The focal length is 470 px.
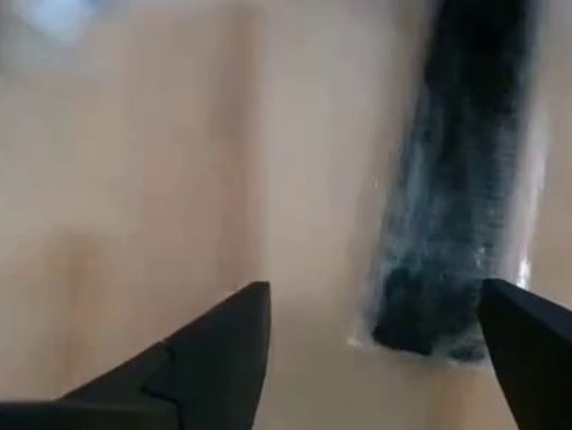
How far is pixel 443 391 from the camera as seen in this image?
102 mm

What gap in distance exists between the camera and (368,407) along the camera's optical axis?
0.10 metres

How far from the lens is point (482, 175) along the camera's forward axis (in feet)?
0.36

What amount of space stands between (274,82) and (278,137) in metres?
0.02

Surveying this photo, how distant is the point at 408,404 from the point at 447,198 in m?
0.05

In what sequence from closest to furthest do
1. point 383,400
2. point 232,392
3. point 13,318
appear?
1. point 232,392
2. point 383,400
3. point 13,318

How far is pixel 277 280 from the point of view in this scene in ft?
0.38

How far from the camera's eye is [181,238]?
12.6 cm

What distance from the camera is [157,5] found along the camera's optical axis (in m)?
0.15

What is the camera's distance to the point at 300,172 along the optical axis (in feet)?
0.40

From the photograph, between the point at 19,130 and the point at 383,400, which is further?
the point at 19,130

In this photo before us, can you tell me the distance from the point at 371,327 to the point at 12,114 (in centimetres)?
12.0

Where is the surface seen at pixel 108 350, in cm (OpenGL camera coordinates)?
(-4.4, -3.4, -12.3)

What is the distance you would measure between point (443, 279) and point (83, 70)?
11.8 cm

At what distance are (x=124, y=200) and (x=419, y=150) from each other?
8.0cm

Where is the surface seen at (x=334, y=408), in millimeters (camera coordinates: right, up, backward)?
(11, -44, -107)

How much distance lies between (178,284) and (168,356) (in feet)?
0.17

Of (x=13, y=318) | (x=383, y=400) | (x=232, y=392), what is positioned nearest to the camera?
(x=232, y=392)

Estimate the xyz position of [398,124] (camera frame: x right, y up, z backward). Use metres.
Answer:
(0.029, 0.023, -0.119)

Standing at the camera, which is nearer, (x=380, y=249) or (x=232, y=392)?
(x=232, y=392)

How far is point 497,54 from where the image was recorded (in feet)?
0.39

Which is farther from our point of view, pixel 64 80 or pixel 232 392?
pixel 64 80

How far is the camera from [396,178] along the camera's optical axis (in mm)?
116
